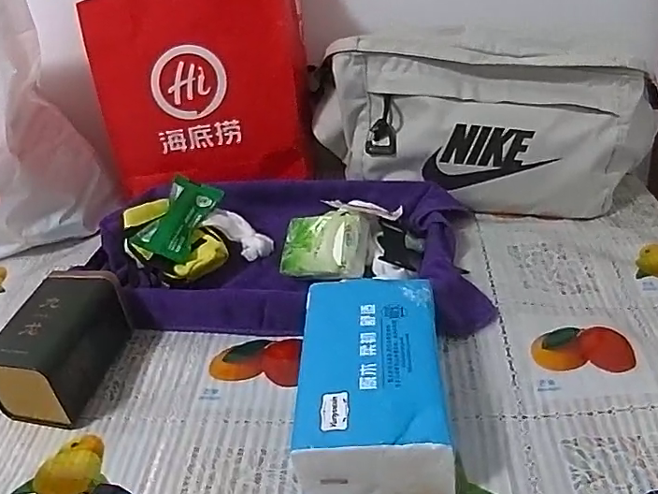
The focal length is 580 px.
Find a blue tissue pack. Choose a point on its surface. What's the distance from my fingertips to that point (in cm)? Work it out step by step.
Where the fingertips would meet: at (389, 485), depth ≈ 12.9 cm
Blue tissue pack: at (374, 392), depth ≈ 32.4 cm
Ahead = object depth − fingertip depth = 32.4 − 12.9 = 19.5 cm
Right of the fingertips ≈ -0.7 cm
Down from the fingertips ≈ 0.1 cm
Straight-line distance = √(ahead² + right² + down²) = √(19.5² + (-0.7)² + 0.1²) = 19.5 cm
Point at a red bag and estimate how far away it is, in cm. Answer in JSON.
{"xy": [196, 74], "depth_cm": 54.9}
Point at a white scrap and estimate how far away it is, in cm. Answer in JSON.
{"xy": [254, 242], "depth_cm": 53.0}
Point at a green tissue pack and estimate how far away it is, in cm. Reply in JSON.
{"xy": [327, 242], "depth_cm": 48.1}
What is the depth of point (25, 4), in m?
0.466
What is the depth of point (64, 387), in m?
0.373
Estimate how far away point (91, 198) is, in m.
0.607
